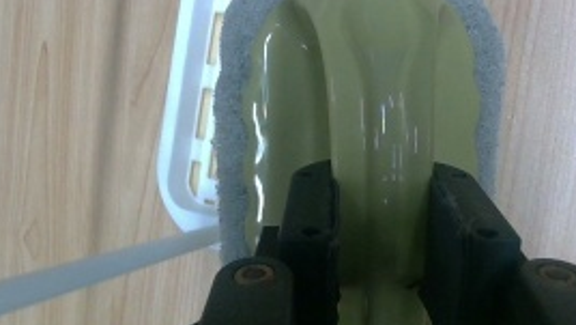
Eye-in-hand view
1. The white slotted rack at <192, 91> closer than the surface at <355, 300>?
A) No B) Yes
A) No
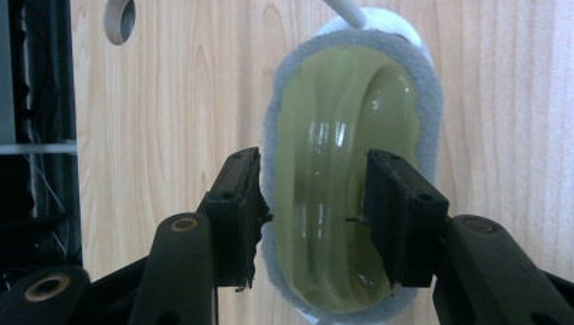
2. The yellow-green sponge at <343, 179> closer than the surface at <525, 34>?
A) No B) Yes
B) Yes
